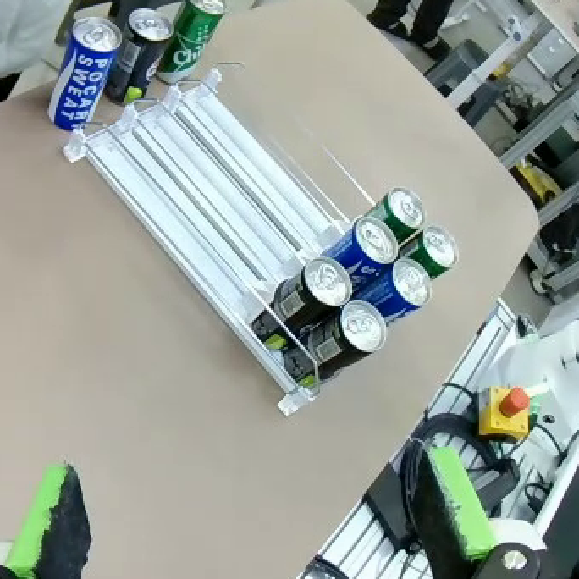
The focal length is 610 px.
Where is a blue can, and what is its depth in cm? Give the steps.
Location: (368, 248)
Edge pixels: (346, 233), (383, 271)
Apparent size = √((383 − 346)² + (271 − 233)²) = 53 px
Physical size ≈ 5.2 cm
Depth = focal length × physical size ÷ apparent size = 610 × 5.2 ÷ 53 = 59.8 cm
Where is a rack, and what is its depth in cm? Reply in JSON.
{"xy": [217, 190], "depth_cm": 71.8}
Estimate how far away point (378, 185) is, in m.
0.85
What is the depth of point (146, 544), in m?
0.53
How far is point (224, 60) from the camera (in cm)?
82.8
